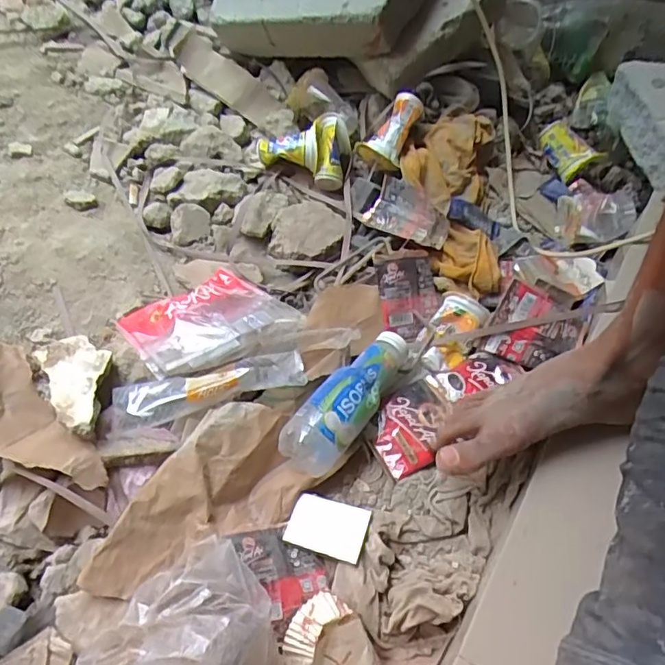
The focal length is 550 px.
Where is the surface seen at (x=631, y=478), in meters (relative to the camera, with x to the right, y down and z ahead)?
(0.174, 0.085, 0.319)

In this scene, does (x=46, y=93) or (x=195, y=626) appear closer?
(x=195, y=626)

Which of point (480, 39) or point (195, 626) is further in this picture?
point (480, 39)

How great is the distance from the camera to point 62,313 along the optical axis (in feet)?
1.941

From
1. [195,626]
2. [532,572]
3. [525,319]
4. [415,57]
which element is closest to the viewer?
[195,626]

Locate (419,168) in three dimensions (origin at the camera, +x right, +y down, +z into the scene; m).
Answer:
(0.116, -0.218, 0.729)

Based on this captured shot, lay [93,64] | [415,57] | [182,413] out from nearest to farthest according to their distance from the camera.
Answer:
[182,413], [415,57], [93,64]

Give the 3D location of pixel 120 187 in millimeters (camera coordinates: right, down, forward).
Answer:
(-275, -188, 710)

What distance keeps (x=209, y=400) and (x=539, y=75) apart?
0.763 meters

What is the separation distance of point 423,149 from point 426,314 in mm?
231

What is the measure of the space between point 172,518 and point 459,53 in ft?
2.303

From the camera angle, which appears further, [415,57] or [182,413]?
[415,57]

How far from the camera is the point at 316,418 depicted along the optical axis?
529 mm

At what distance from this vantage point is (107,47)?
31.91 inches

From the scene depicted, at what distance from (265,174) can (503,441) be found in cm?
48.6

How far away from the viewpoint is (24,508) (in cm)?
47.9

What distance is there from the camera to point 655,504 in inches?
11.58

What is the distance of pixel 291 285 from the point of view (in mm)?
689

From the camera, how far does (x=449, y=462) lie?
0.491m

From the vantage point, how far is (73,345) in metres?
0.544

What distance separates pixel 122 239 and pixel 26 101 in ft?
0.897

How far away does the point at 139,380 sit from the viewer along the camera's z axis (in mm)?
559

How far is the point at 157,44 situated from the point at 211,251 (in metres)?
0.360
